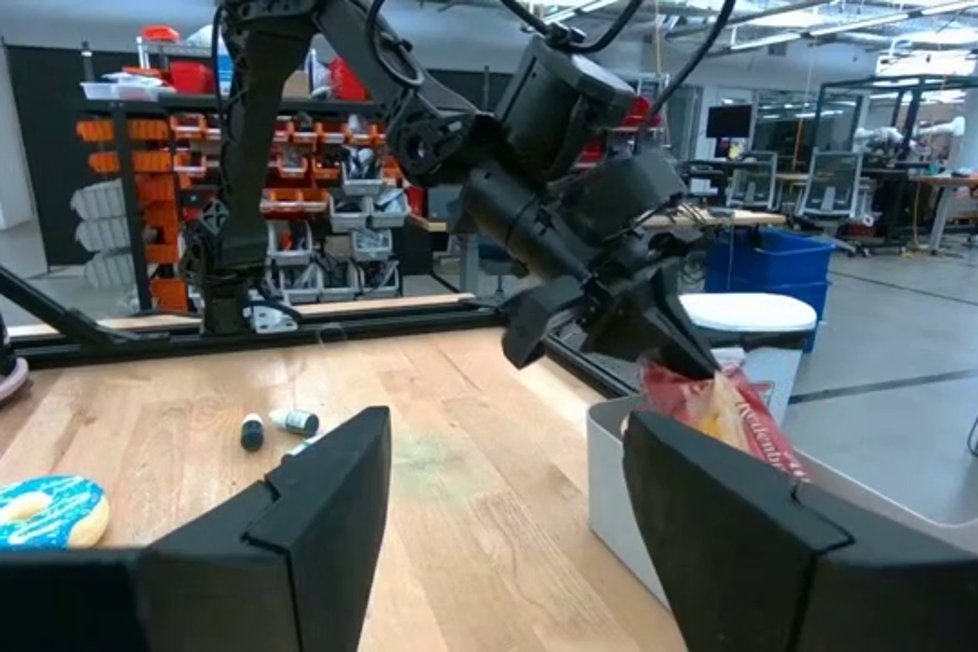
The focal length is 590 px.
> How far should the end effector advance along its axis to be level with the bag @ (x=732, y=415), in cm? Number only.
20.3
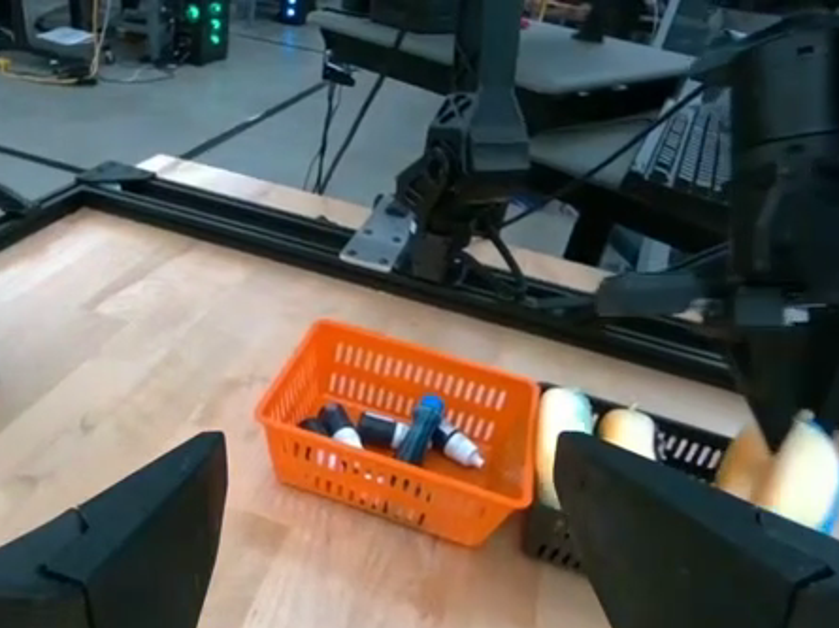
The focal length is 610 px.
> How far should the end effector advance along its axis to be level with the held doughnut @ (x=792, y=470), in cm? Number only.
16.1
